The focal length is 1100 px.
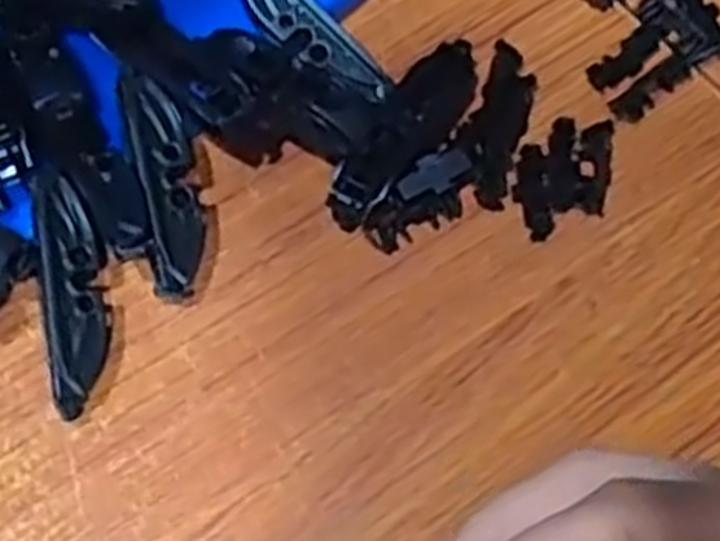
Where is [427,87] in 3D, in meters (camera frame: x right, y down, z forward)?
(0.024, -0.065, 0.393)

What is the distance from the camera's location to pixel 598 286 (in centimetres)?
36.9

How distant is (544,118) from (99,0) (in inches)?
6.35

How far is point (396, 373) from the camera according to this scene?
1.163 feet

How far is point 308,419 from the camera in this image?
0.347 meters

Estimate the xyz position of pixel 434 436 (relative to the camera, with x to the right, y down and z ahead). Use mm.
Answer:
(23, 52, 343)

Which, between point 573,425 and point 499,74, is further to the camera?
point 499,74

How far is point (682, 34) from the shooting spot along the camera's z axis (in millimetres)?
409

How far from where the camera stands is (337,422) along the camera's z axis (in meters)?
0.346

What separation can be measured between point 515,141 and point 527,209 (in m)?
0.028

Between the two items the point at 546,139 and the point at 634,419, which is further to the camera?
the point at 546,139

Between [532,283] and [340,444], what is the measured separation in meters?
0.085

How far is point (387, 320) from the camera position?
1.193 ft

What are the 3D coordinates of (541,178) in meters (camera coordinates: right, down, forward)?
(0.062, -0.032, 0.383)

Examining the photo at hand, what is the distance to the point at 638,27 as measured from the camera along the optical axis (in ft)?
1.362

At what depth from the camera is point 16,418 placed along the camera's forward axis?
13.84 inches

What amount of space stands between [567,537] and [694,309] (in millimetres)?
159

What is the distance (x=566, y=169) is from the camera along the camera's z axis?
0.384 metres

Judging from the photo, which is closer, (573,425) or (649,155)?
(573,425)

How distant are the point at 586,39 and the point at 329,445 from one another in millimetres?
182

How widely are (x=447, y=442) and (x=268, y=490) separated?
0.057 metres
